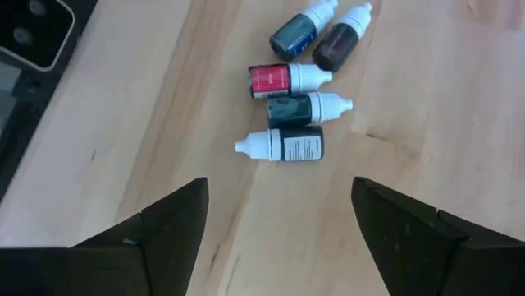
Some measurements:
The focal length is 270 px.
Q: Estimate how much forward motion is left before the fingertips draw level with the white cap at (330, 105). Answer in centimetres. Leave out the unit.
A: 5.1
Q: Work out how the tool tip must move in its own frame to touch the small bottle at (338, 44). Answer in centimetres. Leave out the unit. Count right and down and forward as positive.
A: (+3.4, -5.6, +6.8)
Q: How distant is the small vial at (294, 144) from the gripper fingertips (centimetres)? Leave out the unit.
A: 3.8
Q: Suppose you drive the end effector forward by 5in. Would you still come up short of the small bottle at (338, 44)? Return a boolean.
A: False
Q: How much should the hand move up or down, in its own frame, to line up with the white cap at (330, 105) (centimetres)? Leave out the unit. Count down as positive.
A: -2.5
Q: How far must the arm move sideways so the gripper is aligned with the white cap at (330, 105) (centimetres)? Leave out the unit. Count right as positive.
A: +2.8
